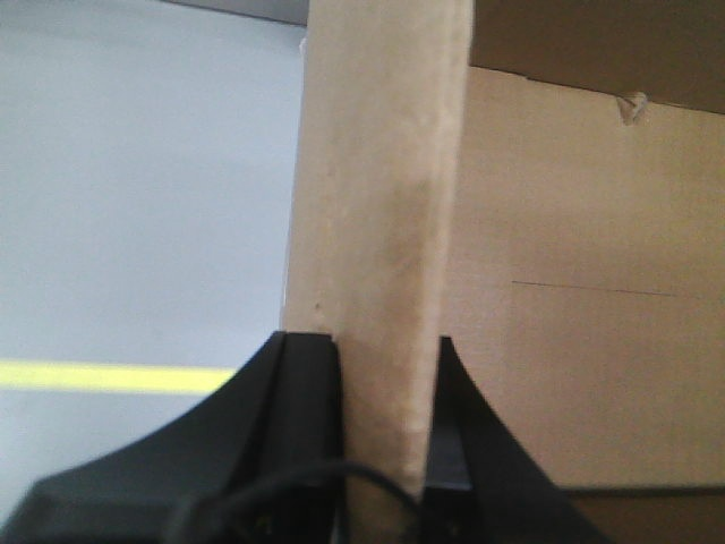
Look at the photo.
What's the camera depth reading for the spot at (389, 30)?

Around 9.6 cm.

Would you say the spot at (145, 475) is behind the spot at (687, 83), depth-wise, from the camera's view? Write 1 for yes and 0 for no.

0

If you stretched a string from the spot at (389, 30) straight to the spot at (145, 475), how long would it be?

Around 7.6 cm.

For the log: distance between the spot at (659, 409) and the spot at (663, 237)?

Around 11.5 cm.

Let me know the depth of the spot at (596, 427).

Around 35.7 cm.

Please tell me the depth of the spot at (659, 409) as seen from the camera.

Around 37.1 cm.

